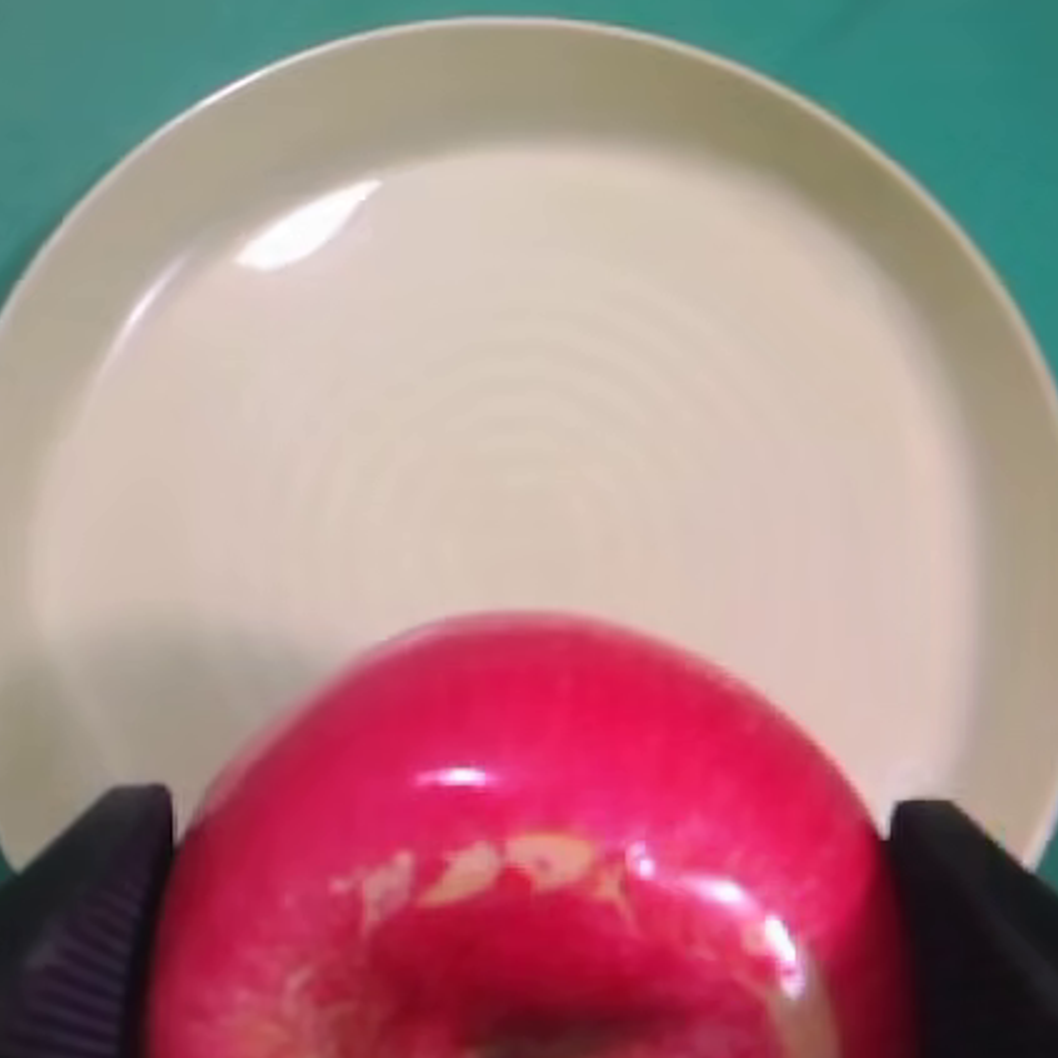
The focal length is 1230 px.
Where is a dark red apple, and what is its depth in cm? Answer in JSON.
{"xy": [539, 899], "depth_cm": 9.1}
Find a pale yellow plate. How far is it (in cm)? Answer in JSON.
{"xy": [466, 316], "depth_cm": 21.8}
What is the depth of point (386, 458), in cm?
21.2
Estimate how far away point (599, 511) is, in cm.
21.1
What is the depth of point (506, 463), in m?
0.21
